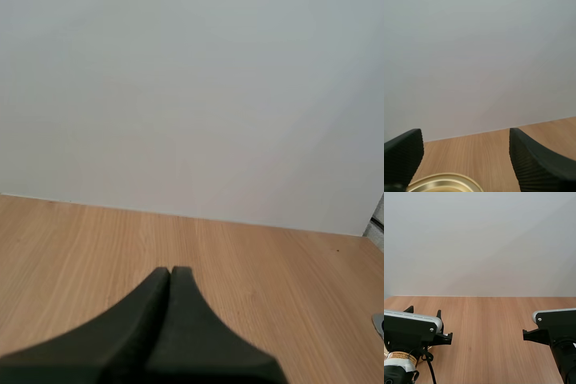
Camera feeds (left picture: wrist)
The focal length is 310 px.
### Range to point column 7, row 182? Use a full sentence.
Point column 7, row 182 has a depth from the camera of 0.451m.

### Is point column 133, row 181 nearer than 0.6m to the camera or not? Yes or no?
Yes

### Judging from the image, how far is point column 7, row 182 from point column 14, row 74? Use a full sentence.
Point column 7, row 182 and point column 14, row 74 are 0.152m apart.

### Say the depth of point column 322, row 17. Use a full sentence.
In camera coordinates, point column 322, row 17 has a depth of 0.377m.

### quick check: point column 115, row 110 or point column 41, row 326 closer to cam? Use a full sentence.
Looking at point column 115, row 110 and point column 41, row 326, what sits nearer the lens is point column 41, row 326.

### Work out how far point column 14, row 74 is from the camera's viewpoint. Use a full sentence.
The distance between the camera and point column 14, row 74 comes out to 0.386m.

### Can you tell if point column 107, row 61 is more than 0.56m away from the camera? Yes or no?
No

